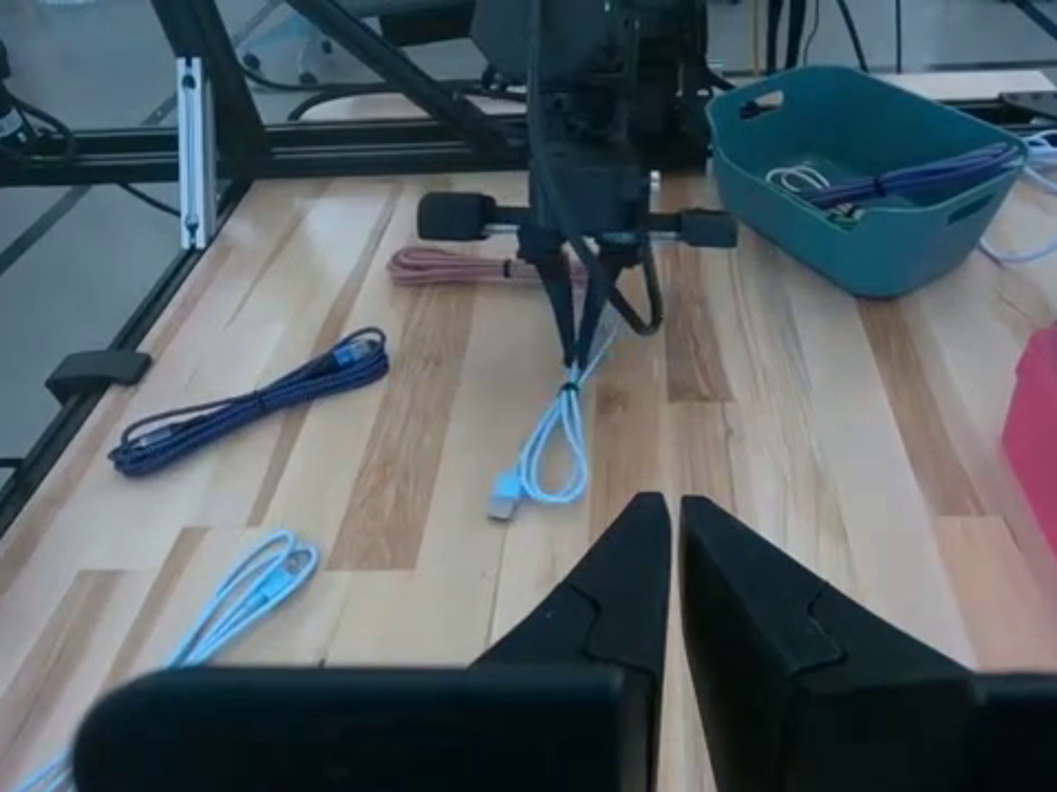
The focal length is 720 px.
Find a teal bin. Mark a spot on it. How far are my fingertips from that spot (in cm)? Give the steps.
Where the fingertips would meet: pixel (675, 523), depth ≈ 10.9 cm
Teal bin: pixel (848, 124), depth ≈ 58.4 cm
Ahead = object depth − fingertip depth = 58.4 − 10.9 = 47.5 cm
Right of the fingertips ≈ 18.7 cm
Down from the fingertips ≈ -24.4 cm
Total distance = √(ahead² + right² + down²) = √(47.5² + 18.7² + (-24.4)²) = 56.6 cm
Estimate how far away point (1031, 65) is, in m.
2.881
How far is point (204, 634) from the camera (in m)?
0.342
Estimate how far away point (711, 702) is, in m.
0.083
